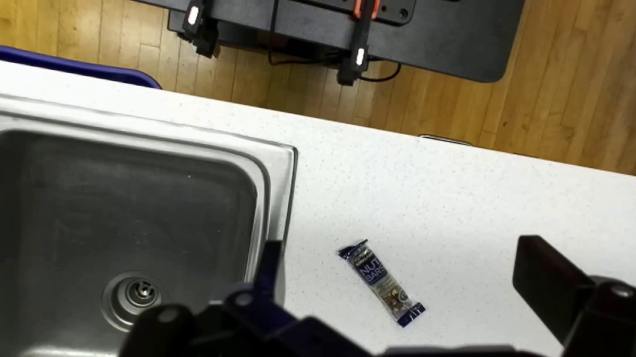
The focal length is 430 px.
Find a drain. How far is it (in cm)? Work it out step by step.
Position in the image: (133, 293)
Edges: (104, 316), (154, 278)
Apparent span = sqrt((154 - 104)**2 + (316 - 278)**2) = 63 px
Physical span ~ 10.8 cm
Distance from the camera = focal length * physical span / apparent span = 430 * 10.8 / 63 = 73.7 cm
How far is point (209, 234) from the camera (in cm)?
73.4
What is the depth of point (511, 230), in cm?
66.4
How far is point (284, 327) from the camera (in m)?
0.097
